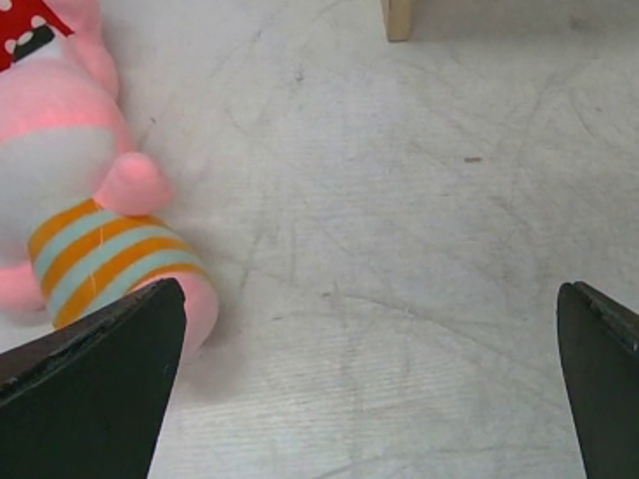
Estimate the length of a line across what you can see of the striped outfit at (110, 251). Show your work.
True size ≈ 6.8 cm
Edge pixels: (37, 275), (172, 231)
Size in the image = √((172 − 37)² + (275 − 231)²) = 142 px
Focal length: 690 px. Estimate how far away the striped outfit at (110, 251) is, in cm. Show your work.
Depth = focal length × true size ÷ size in the image = 690 × 6.8 ÷ 142 = 33.0 cm
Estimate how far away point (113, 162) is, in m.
0.332
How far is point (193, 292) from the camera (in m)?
0.319
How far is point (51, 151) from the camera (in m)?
0.318
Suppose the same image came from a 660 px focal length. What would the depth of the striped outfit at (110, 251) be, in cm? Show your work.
Depth = focal length × true size ÷ size in the image = 660 × 6.8 ÷ 142 = 31.6 cm
